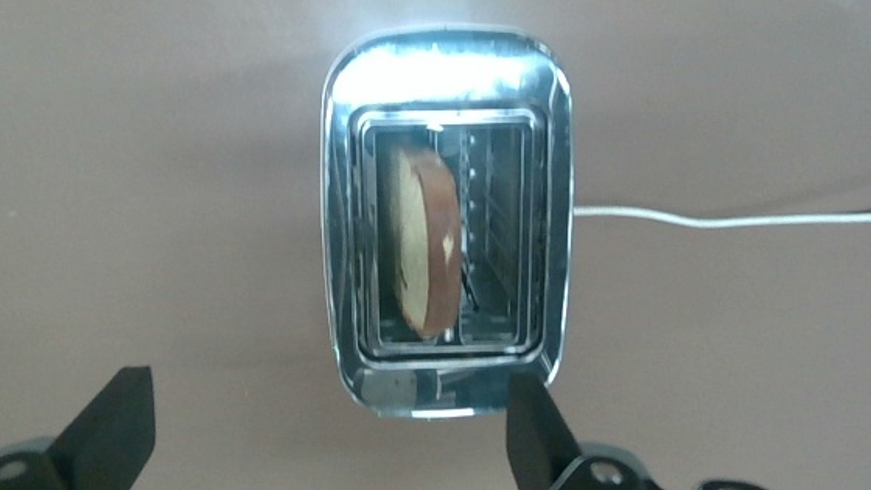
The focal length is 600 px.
Input: How far is the bread @ (423, 206) from the fingertips, broken down into sideways, up-down and forward-back? In metres, please.
Output: 0.037 meters to the right / 0.020 meters up / 0.161 meters forward
